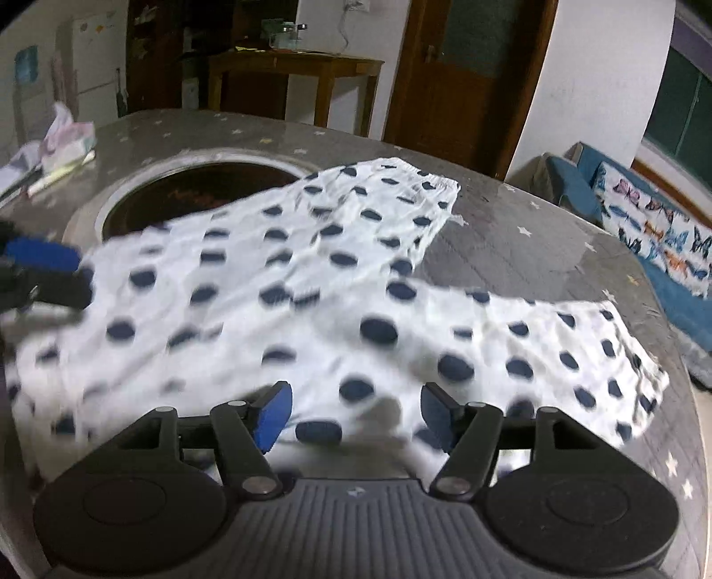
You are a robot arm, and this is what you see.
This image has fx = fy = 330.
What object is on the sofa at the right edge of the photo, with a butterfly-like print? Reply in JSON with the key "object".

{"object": "cushion"}

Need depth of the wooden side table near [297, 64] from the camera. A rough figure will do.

1.24 m

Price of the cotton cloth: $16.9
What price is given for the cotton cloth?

The cotton cloth is priced at $16.9.

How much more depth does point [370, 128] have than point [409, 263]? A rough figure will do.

1.80 m

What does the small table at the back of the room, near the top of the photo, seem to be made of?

It seems to be made of wood.

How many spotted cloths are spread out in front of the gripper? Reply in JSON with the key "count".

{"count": 1}

